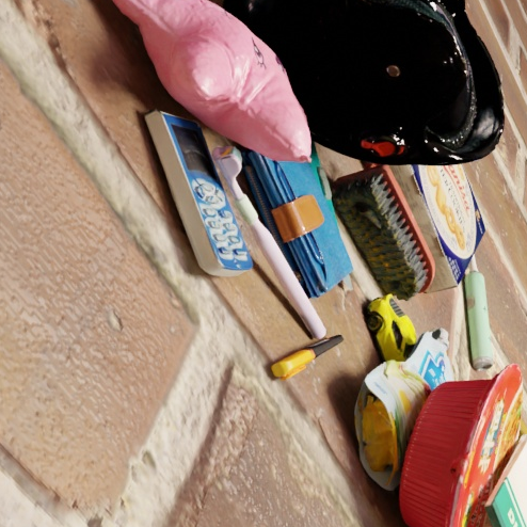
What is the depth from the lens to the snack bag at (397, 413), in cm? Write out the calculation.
Edge pixels: (444, 329), (367, 475)
True span across the line of sight ≈ 15.1 cm
Span in pixels = √((444 − 367)² + (475 − 329)²) = 165 px
Focal length ≈ 980 px
Depth = focal length × true span / span in pixels = 980 × 15.1 / 165 = 89.7 cm
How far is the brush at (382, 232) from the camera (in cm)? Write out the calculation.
Edge pixels: (355, 172), (413, 296)
True span across the line of sight ≈ 13.8 cm
Span in pixels = √((413 − 355)² + (296 − 172)²) = 137 px
Depth = focal length × true span / span in pixels = 980 × 13.8 / 137 = 98.7 cm
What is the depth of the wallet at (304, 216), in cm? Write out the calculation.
Edge pixels: (274, 160), (317, 297)
True span across the line of sight ≈ 12.3 cm
Span in pixels = √((317 − 274)² + (297 − 160)²) = 144 px
Depth = focal length × true span / span in pixels = 980 × 12.3 / 144 = 83.7 cm
